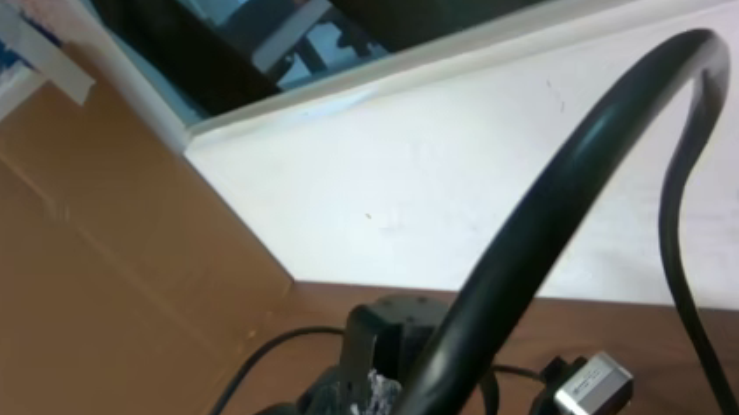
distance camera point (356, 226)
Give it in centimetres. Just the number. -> 91.0
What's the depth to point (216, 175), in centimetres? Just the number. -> 104.5
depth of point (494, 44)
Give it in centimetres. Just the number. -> 55.0
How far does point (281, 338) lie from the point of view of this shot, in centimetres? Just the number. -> 103.5
